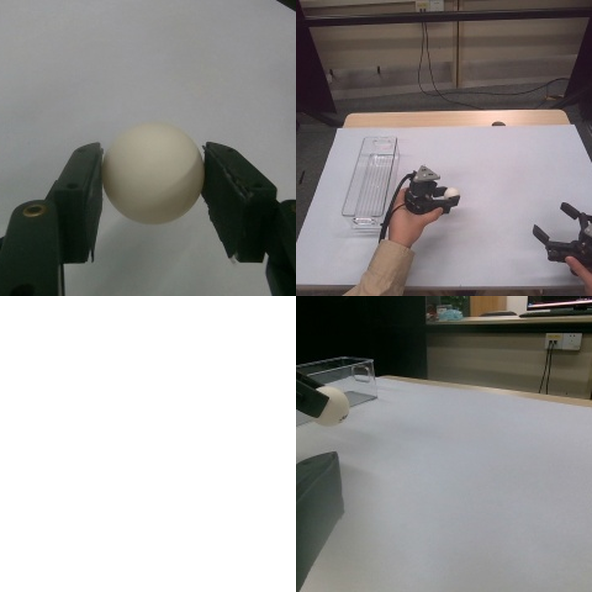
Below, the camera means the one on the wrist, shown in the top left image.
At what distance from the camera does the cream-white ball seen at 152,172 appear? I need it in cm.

7.8 centimeters

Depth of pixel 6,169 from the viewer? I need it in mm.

162 millimeters

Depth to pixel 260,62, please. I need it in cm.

30.8 centimeters

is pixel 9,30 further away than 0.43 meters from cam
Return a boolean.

false

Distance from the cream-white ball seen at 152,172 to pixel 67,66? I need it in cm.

18.1 centimeters

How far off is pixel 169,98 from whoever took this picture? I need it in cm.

23.7 centimeters

